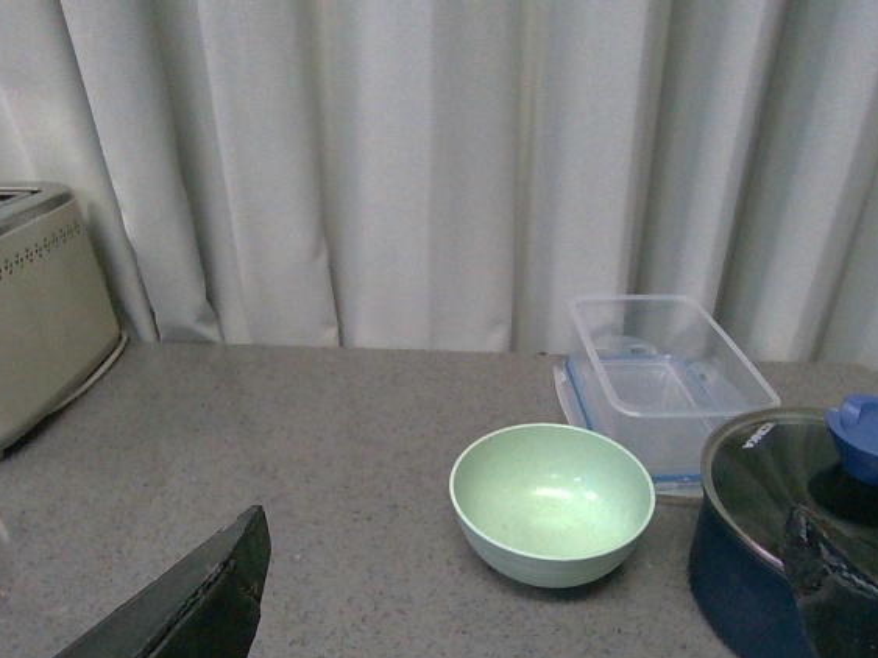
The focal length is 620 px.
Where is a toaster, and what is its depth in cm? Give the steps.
Location: (44, 334)
Endpoints: (44, 183), (44, 417)
Size in pixels = 417 − 183 = 234 px
Real size ≈ 23.2 cm
Depth = focal length × real size / size in pixels = 620 × 23.2 / 234 = 61.5 cm
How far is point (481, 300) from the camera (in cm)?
67.1
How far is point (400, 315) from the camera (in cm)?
69.0
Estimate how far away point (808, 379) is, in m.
0.649
